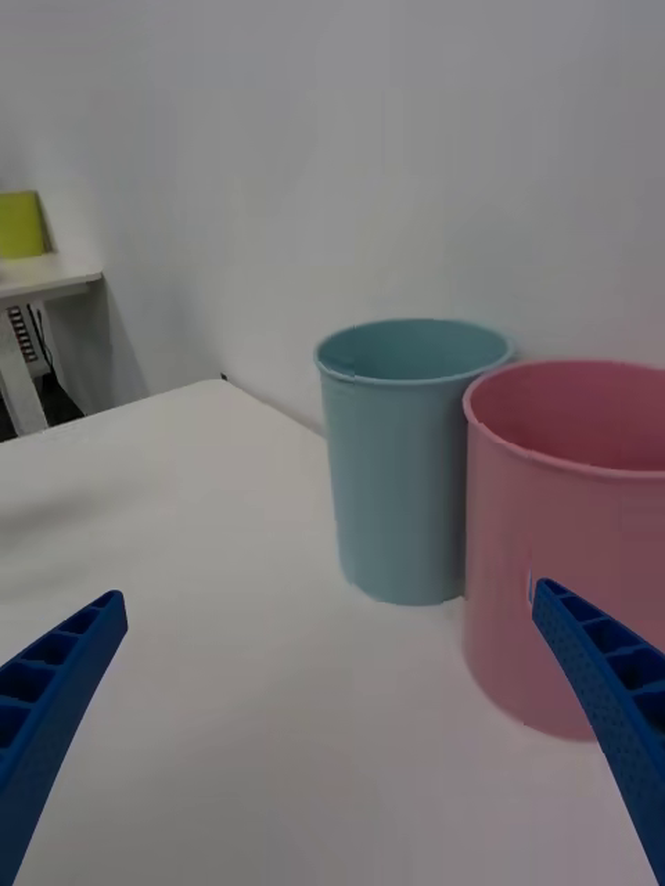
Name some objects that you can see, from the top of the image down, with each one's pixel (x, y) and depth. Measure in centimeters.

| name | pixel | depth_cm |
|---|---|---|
| light blue plastic bin | [392, 391] | 39.0 |
| pink plastic bin | [567, 458] | 42.2 |

